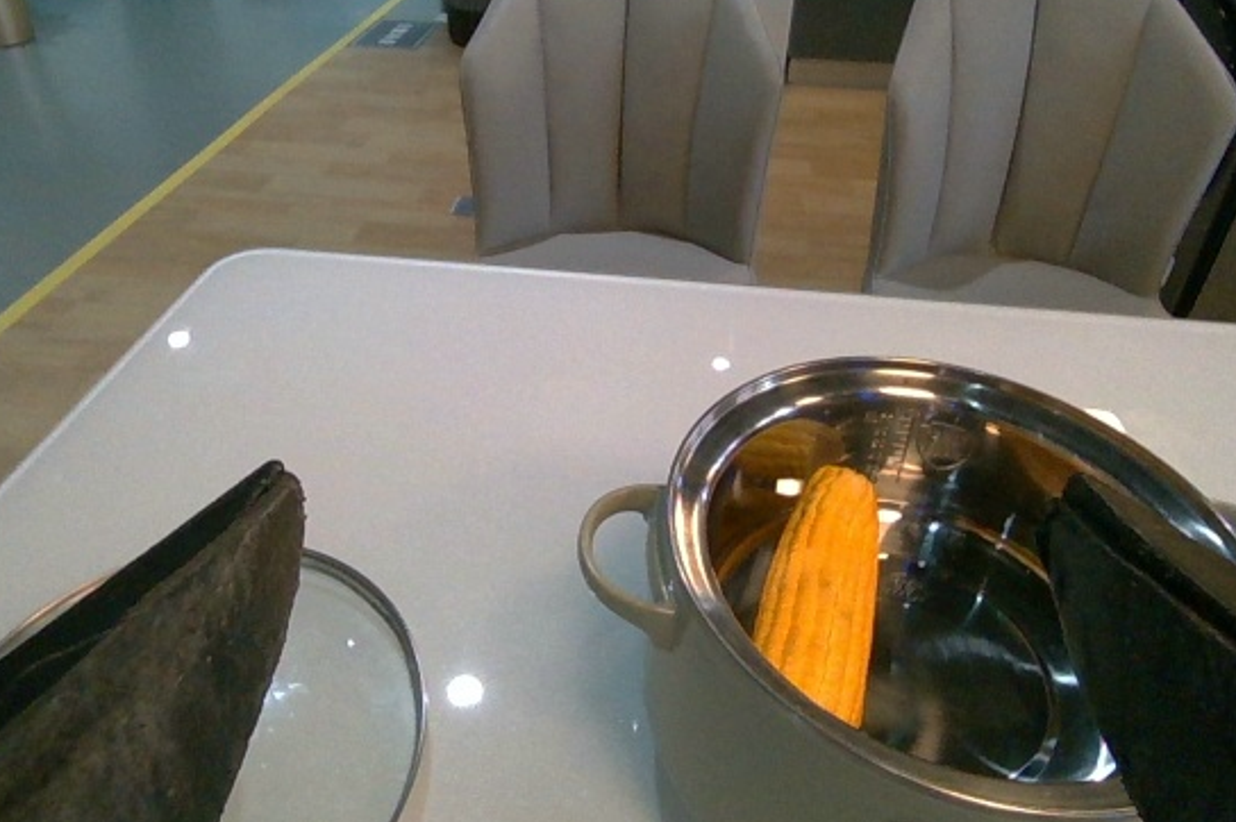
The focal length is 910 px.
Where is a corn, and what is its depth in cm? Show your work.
Location: (819, 600)
Opposite edges: (764, 587), (874, 599)
Size in pixels = √((874 - 764)² + (599 - 587)²) = 111 px
Physical size ≈ 4.9 cm
Depth = focal length × physical size / size in pixels = 910 × 4.9 / 111 = 40.2 cm
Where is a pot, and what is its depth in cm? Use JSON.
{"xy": [975, 745], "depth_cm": 41.6}
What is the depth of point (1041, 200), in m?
1.394
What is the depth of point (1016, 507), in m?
0.451
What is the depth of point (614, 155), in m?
1.512
